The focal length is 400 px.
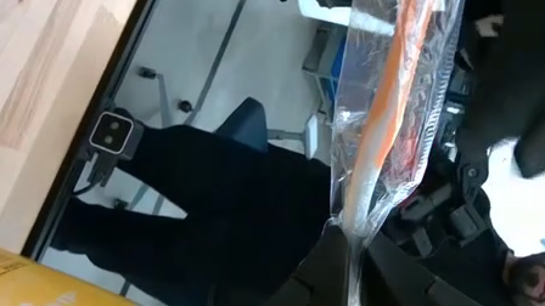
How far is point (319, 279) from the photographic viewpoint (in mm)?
71

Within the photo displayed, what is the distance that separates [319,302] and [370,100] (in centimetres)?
6.0

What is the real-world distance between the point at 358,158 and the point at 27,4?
0.405 meters

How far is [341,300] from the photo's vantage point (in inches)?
2.48

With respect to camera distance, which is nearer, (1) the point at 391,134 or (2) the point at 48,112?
(1) the point at 391,134

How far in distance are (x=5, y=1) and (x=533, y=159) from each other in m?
0.428

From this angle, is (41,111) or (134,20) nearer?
(41,111)

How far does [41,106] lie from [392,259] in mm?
450

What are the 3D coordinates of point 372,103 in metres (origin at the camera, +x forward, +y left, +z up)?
(0.102, -0.026, 0.013)

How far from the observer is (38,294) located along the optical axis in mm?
334

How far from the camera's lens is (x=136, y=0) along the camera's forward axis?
0.527 m

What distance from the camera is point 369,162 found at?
0.328ft

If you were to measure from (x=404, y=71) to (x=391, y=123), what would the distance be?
0.014m

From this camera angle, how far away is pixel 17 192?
17.21 inches

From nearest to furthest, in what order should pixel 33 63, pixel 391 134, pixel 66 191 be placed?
pixel 391 134
pixel 33 63
pixel 66 191

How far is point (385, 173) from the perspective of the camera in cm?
10.3

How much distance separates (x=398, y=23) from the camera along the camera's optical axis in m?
0.100

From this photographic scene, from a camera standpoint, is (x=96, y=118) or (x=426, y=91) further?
(x=96, y=118)

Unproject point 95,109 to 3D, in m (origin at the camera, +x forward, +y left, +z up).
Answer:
(0.511, 0.216, 0.052)

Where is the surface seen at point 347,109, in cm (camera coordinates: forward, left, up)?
(10.8, -2.1, 1.2)

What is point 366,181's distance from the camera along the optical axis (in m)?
0.099

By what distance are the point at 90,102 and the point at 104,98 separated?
1.9 cm

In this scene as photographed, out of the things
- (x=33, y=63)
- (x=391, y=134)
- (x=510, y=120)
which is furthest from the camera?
(x=33, y=63)
